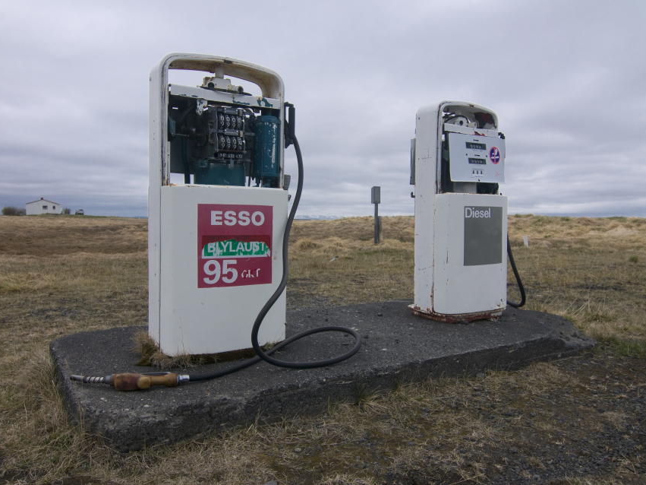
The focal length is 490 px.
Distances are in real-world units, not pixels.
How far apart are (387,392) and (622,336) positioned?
3031 millimetres

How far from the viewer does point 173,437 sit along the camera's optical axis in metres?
2.59

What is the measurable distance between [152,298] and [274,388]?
1128 mm

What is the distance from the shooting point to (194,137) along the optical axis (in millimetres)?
3411

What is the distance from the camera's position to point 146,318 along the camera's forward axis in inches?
233

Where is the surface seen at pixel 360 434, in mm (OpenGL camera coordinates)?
(213, -1096, -2826)

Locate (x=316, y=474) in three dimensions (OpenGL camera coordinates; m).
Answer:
(-0.03, -1.13, -2.42)

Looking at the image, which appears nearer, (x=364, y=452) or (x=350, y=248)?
(x=364, y=452)

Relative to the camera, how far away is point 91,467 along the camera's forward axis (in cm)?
240

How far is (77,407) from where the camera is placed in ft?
8.71

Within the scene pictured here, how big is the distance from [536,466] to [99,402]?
2307 millimetres

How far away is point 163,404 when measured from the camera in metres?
2.65

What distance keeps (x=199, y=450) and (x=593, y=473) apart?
79.1 inches

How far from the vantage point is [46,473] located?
2.38 m

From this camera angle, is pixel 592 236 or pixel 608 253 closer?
pixel 608 253

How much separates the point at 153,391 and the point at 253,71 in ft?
7.37

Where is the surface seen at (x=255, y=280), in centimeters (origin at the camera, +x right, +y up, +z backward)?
(-46, -26, -337)

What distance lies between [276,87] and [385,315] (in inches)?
96.7

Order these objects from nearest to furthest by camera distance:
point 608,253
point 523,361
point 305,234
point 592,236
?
point 523,361 → point 608,253 → point 592,236 → point 305,234

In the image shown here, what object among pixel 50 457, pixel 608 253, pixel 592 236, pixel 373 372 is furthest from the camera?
pixel 592 236

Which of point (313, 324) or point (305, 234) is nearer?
point (313, 324)

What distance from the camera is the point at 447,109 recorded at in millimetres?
4831

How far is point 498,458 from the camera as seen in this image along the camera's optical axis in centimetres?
261
